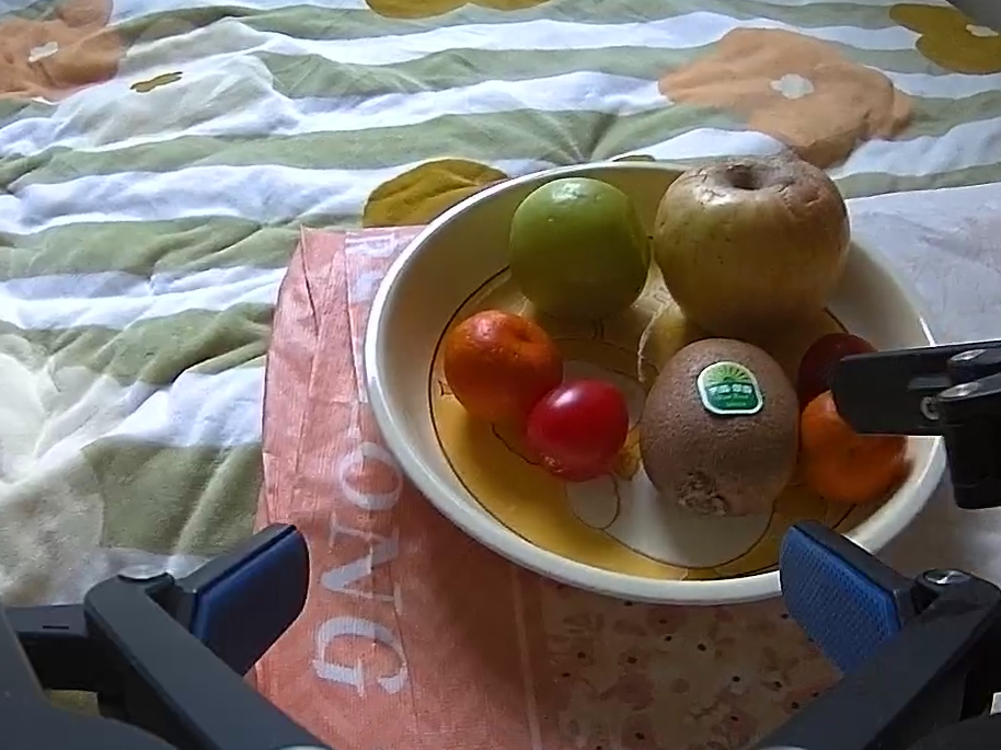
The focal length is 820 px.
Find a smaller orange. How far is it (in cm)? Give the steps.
Position in the image: (502, 360)
Endpoints: (451, 327), (540, 398)
Apparent span = sqrt((540 - 451)^2 + (398 - 327)^2) = 114 px
True span: about 3.6 cm
Distance = focal length * true span / apparent span = 820 * 3.6 / 114 = 25.9 cm
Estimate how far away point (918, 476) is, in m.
0.225
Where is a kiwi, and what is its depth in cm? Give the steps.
Position in the image: (721, 439)
Endpoints: (641, 422), (797, 431)
Apparent span = sqrt((797 - 641)^2 + (431 - 422)^2) = 156 px
True span: about 4.7 cm
Distance = focal length * true span / apparent span = 820 * 4.7 / 156 = 24.7 cm
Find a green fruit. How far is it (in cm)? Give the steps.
Position in the image: (580, 252)
Endpoints: (579, 177), (579, 319)
Apparent span = 319 - 177 = 142 px
True span: about 5.1 cm
Distance = focal length * true span / apparent span = 820 * 5.1 / 142 = 29.5 cm
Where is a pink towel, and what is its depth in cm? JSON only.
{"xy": [428, 647], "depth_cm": 22.0}
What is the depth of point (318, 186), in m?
0.706
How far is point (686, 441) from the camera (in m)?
0.229
